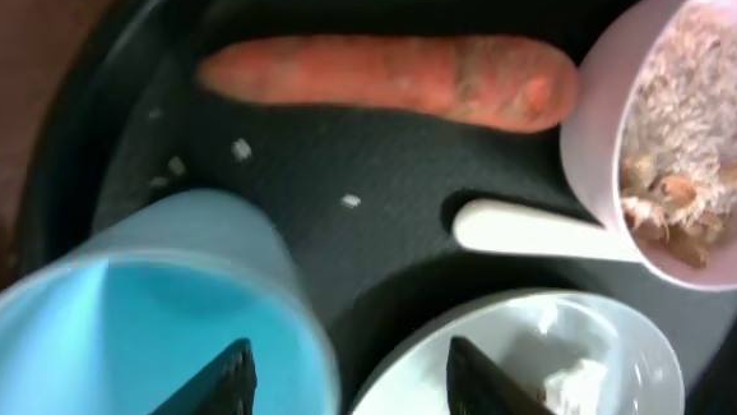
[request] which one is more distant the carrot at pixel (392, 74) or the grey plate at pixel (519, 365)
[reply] grey plate
